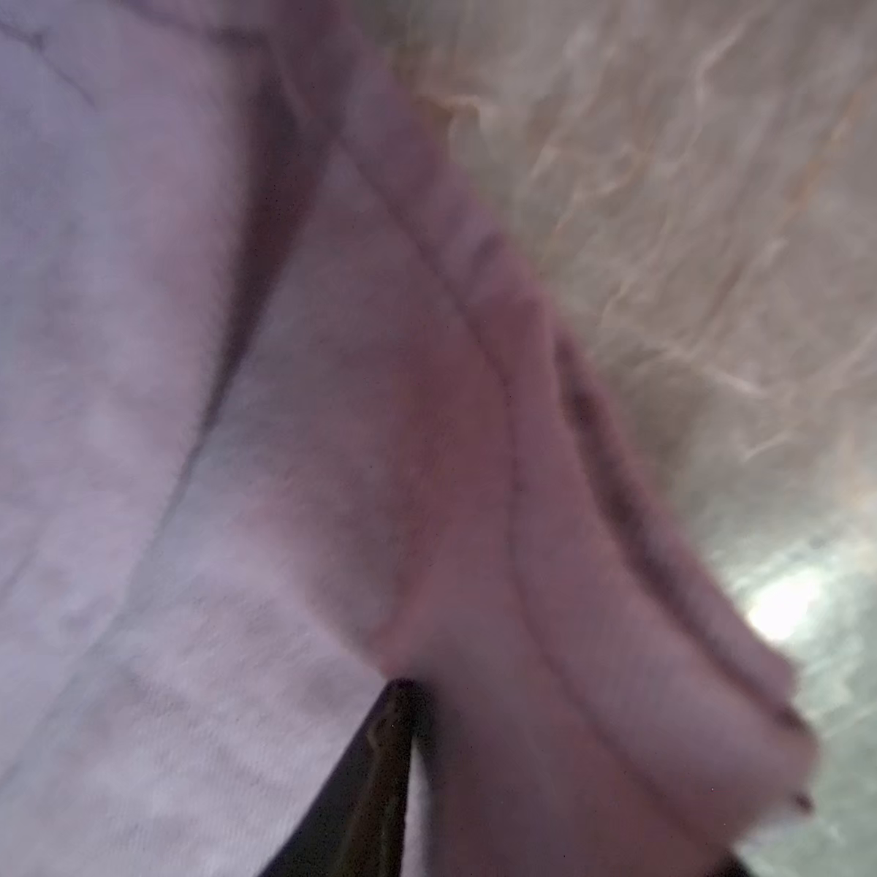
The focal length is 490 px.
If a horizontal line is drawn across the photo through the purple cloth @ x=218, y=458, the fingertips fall below it.
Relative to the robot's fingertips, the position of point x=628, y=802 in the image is lower.
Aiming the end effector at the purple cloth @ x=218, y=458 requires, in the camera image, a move up.
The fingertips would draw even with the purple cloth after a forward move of 2.0 centimetres.
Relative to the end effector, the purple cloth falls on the left.
